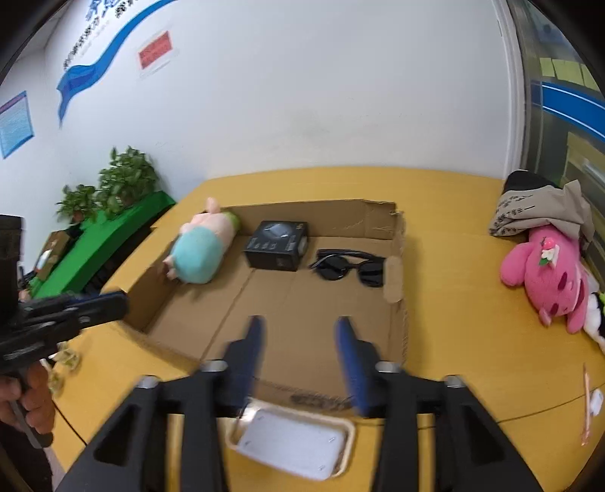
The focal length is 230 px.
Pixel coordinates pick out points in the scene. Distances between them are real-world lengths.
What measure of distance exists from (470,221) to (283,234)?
1.455 ft

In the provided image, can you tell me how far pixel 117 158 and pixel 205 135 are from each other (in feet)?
2.146

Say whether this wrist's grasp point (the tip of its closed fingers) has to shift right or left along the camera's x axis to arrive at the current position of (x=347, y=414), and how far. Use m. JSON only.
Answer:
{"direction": "right", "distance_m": 0.053}

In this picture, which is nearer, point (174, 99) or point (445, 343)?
point (445, 343)

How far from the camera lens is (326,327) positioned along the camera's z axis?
0.318 m

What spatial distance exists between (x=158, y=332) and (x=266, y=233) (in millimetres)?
283

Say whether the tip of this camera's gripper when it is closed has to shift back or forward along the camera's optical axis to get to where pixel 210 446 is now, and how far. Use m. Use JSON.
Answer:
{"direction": "back", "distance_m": 0.084}

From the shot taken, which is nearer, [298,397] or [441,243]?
[298,397]

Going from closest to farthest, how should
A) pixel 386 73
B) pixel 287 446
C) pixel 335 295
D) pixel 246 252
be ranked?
pixel 287 446, pixel 335 295, pixel 246 252, pixel 386 73

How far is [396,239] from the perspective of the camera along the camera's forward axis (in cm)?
36.7

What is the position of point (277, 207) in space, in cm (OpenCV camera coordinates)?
(-4.5, -11.2, 47.0)

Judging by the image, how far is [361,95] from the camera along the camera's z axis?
59.4cm

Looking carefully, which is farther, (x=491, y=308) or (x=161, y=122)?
(x=161, y=122)

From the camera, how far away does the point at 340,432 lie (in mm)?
195

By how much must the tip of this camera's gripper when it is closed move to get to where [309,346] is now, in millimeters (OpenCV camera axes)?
(13, 78, 172)

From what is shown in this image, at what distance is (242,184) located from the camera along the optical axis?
82.9 centimetres

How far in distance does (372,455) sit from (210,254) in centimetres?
39.8

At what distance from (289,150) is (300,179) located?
0.509ft

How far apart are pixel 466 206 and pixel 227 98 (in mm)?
895

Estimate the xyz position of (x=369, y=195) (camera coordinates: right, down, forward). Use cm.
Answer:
(19.0, -17.8, 59.4)

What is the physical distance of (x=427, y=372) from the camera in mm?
240

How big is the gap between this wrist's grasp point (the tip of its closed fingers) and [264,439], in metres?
0.174

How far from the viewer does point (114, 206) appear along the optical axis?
33.40 inches

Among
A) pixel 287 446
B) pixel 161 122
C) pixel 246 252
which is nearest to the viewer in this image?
pixel 287 446

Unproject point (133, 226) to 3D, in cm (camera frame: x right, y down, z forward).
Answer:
(-85.9, -18.1, 97.5)

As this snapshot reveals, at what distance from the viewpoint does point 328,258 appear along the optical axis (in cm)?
40.4

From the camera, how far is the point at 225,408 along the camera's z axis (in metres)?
0.066
